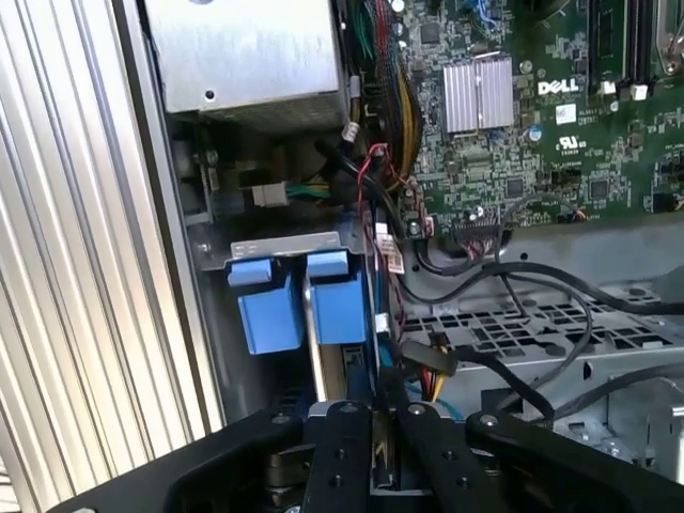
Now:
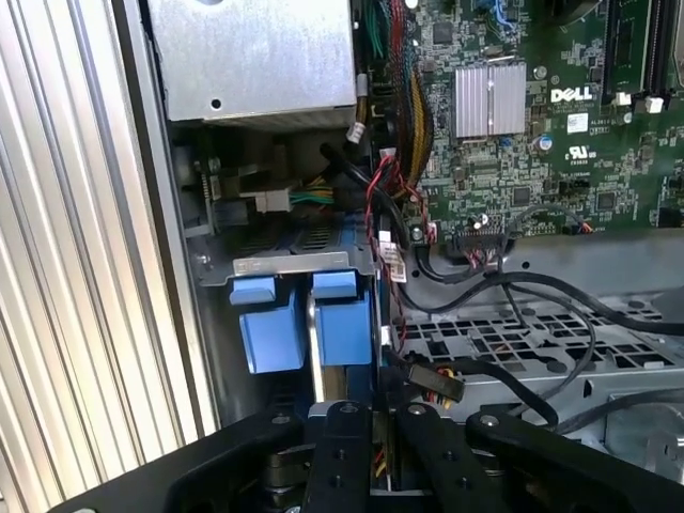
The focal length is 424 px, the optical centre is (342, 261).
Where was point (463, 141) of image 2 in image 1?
[454, 136]
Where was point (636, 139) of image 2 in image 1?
[624, 127]
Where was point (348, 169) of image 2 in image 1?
[342, 162]
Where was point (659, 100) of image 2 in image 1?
[644, 87]
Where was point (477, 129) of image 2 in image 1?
[467, 124]
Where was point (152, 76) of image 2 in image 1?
[150, 72]
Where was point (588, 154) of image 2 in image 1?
[578, 144]
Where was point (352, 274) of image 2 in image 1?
[343, 253]
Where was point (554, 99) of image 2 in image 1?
[541, 92]
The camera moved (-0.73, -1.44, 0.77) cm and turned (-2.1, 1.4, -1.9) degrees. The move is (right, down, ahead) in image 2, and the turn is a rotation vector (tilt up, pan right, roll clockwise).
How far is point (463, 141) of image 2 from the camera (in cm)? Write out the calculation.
In image 1: (454, 136)
Lens distortion: small
With the camera's turn undone = (454, 136) rotated by (2.1, -1.4, 1.9) degrees = (449, 123)
Shift in y = 123 - 141 = -18 px
Pixels from centre = 123 - 261 = -138 px
Depth = (focal length · move down - pixels from centre · move ahead) / shift = (424 · (-1.44) - (-138) · 0.77) / (-18) = (-610.56 - (-106.26)) / (-18) = -504.3 / (-18) = 28.0 cm
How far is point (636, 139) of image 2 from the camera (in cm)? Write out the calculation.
In image 1: (624, 127)
Lens distortion: small
With the camera's turn undone = (624, 127) rotated by (2.1, -1.4, 1.9) degrees = (617, 121)
Shift in x = 617 - 636 = -19 px
Pixels from centre = 617 - 342 = 275 px
Depth = (focal length · move right - pixels from centre · move ahead) / shift = (424 · (-0.73) - 275 · 0.77) / (-19) = (-309.52 - 211.75) / (-19) = -521.27 / (-19) = 27.4 cm
